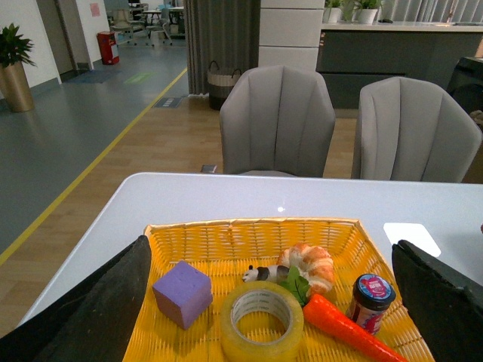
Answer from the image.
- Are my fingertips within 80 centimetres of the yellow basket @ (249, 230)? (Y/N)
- Y.
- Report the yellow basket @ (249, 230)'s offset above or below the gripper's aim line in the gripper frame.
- 26.4 centimetres down.
